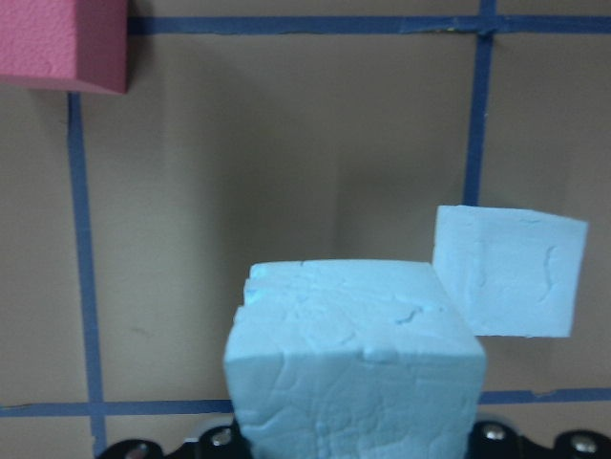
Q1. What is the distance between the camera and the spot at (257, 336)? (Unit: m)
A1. 0.108 metres

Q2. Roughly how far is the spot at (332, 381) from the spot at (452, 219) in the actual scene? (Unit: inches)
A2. 6.7 inches

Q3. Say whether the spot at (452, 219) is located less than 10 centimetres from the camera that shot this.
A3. nope

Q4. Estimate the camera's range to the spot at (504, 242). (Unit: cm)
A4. 22.0 centimetres

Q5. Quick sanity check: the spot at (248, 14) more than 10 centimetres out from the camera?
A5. yep

